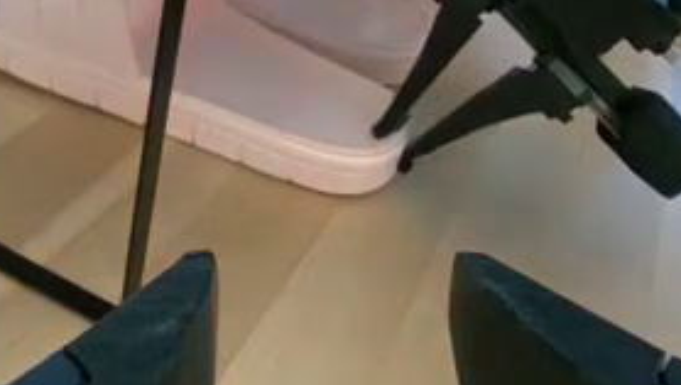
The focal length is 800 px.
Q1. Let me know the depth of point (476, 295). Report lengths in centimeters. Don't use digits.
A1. Nine centimetres.

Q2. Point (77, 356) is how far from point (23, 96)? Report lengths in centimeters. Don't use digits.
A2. Thirty-two centimetres.

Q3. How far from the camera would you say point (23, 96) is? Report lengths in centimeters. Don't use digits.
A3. Thirty-six centimetres.

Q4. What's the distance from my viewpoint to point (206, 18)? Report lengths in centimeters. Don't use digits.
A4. Forty-three centimetres.

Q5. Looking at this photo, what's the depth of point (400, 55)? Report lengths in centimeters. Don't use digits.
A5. Forty-five centimetres.

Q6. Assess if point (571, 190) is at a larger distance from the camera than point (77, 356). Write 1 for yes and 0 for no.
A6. 1

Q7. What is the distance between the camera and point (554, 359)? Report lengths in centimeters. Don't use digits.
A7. Eight centimetres.

